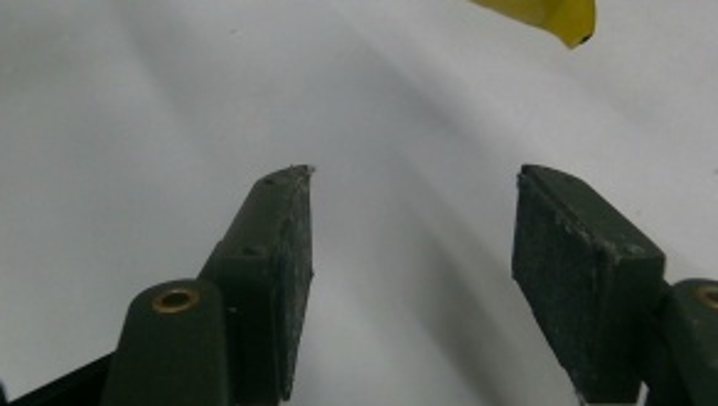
- estimated 3D distance, the surface at 480,210 to the surface at 247,308 (cm): 9
- distance from camera to the surface at 480,210 (cm): 15
- the surface at 325,375 depth (from camera) (cm): 14
